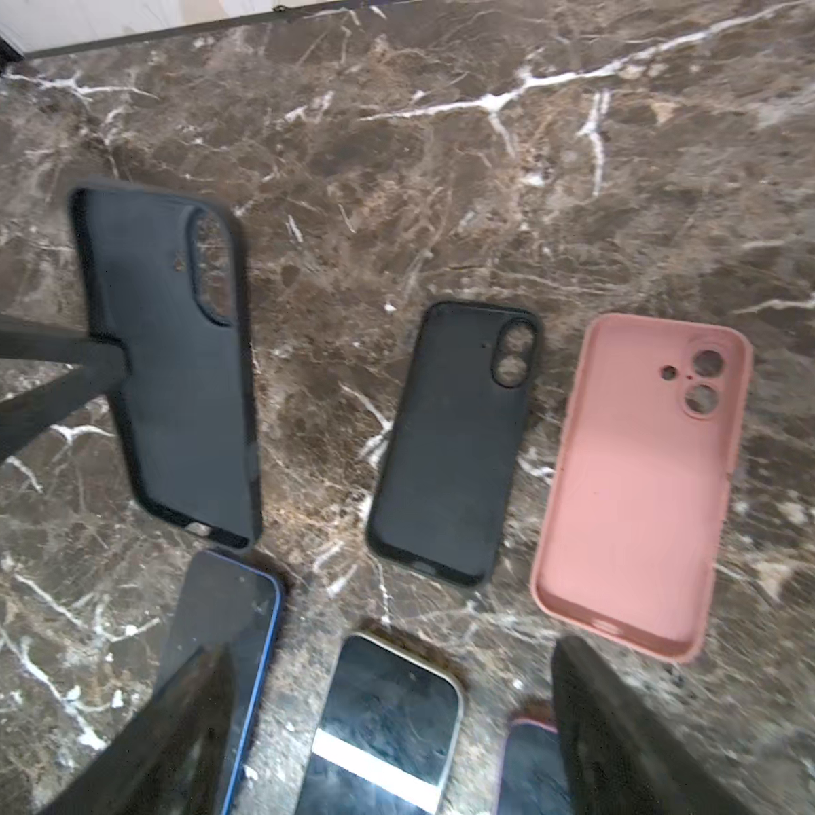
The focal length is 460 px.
How do I get the black phone case at (458,428) to the location of the pink case at (648,456)? Answer in camera directions: left/right, up/down, forward/back. Measure in centimetres. Use signs: + is right and up and forward. (+9.0, -1.1, -3.5)
Does the black phone case at (458,428) span more than 18 centimetres in width? Yes or no? No.
